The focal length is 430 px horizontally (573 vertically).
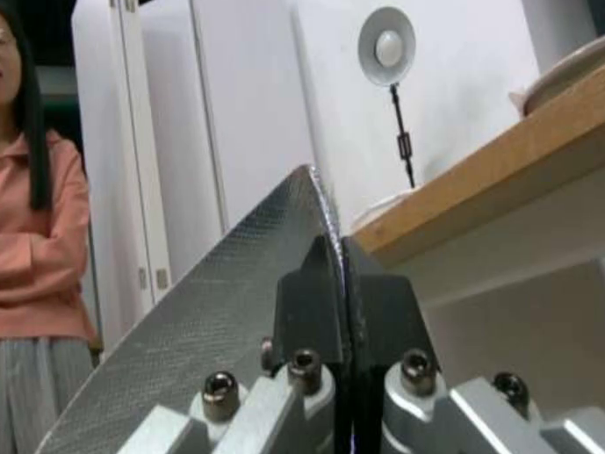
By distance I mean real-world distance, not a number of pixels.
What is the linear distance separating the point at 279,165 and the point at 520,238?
1.22 meters

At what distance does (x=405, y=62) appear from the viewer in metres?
0.93

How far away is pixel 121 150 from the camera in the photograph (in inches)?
46.78

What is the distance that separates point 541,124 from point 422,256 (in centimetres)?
21.8

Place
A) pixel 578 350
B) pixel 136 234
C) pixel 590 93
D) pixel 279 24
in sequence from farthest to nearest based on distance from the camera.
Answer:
pixel 279 24, pixel 136 234, pixel 578 350, pixel 590 93

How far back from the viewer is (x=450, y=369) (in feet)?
3.94

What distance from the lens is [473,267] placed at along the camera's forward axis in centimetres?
40.2

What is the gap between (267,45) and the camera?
1.64 m

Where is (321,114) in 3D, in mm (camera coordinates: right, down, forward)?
(73, -315, 1629)

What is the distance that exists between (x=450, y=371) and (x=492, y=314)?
7.95 inches

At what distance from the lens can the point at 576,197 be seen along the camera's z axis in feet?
1.03

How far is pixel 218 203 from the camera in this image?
1415mm

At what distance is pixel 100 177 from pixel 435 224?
4.165ft

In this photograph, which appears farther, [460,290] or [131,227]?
[131,227]

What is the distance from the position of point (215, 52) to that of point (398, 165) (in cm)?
71.7

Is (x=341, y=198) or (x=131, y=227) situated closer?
(x=131, y=227)

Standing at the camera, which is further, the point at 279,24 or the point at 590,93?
the point at 279,24

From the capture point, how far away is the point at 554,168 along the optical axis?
0.27 metres

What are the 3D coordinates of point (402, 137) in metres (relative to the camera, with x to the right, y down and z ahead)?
(0.257, -0.171, 1.108)

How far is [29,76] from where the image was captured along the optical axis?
3.591 feet

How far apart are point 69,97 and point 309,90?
317.4 centimetres

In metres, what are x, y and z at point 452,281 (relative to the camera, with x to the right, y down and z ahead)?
(0.150, 0.042, 0.427)

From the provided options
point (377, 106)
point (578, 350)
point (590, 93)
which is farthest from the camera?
point (377, 106)
